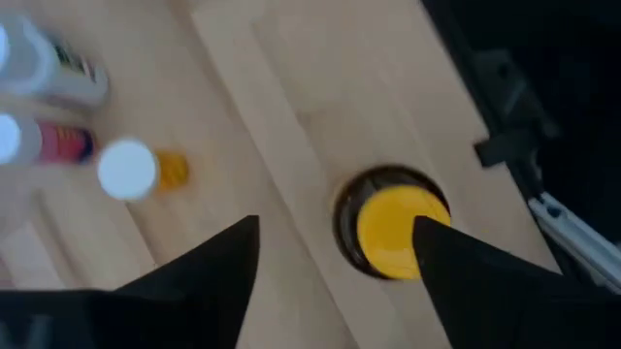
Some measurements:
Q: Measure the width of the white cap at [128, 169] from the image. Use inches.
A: 1.8
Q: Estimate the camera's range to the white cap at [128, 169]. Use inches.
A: 9.2
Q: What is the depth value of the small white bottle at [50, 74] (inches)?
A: 9.4
